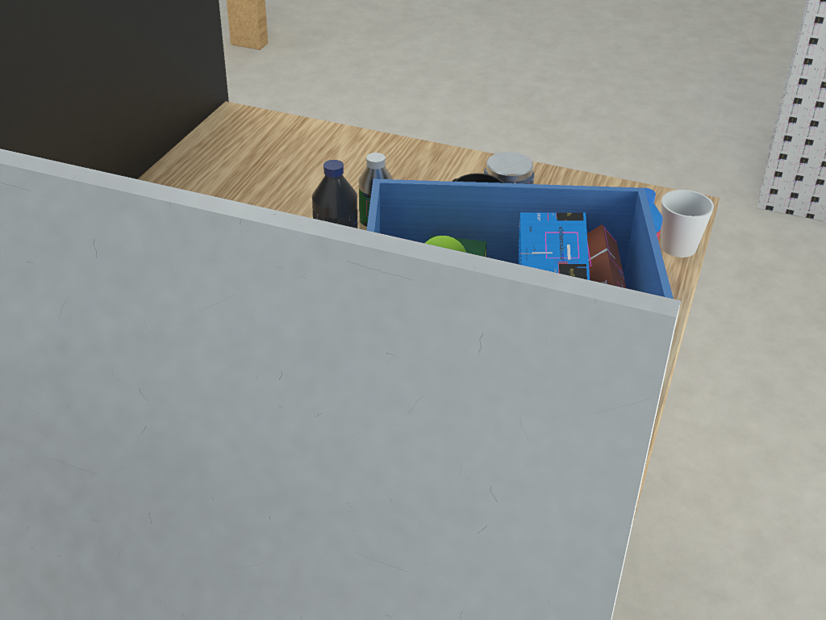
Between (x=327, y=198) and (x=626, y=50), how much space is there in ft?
8.784

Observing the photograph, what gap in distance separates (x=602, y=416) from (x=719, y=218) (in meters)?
2.399

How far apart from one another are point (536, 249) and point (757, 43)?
9.851 ft

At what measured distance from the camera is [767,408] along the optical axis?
2.418m

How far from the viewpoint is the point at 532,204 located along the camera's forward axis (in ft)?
5.144

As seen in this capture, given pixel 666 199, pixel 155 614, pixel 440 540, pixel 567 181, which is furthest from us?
pixel 567 181

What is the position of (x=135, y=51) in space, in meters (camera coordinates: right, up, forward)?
(-0.467, 0.436, 1.781)

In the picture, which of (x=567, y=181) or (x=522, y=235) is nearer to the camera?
(x=522, y=235)

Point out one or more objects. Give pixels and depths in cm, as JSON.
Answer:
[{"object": "cup", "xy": [684, 221], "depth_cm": 166.0}]

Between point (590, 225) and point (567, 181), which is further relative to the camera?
point (567, 181)

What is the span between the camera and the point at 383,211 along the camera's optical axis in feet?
5.197

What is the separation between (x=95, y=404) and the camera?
1014 millimetres

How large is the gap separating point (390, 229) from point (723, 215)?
1.739m

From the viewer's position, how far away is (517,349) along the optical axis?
0.788 metres

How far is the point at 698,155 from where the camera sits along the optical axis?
333.9cm

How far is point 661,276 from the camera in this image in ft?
4.528

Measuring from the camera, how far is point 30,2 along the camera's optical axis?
150.4 centimetres

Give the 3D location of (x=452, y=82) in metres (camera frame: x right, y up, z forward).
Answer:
(0.141, 0.800, 3.718)
